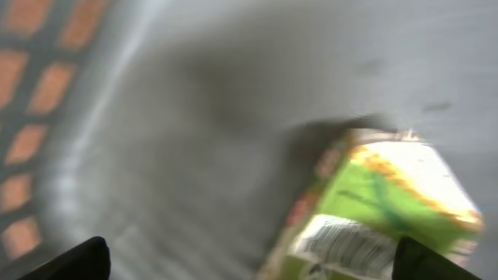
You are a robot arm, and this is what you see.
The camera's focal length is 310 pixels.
How far would the fingers have to move in a straight line to touch the green packet (inches)? No need to be exact.

2 in

